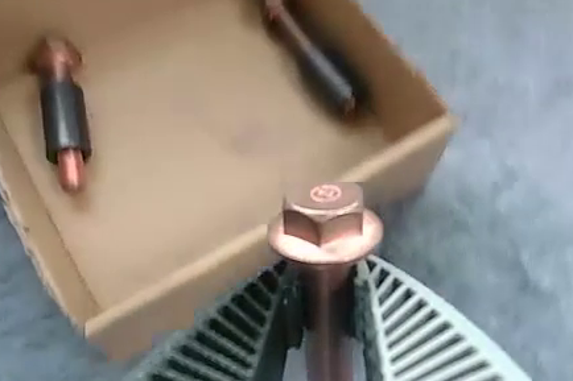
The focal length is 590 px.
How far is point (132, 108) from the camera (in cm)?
27.9
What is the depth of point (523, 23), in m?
0.326
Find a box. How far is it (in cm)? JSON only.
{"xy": [205, 123], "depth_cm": 28.0}
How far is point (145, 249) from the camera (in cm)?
24.9
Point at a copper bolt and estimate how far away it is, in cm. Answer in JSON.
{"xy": [325, 228], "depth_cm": 10.6}
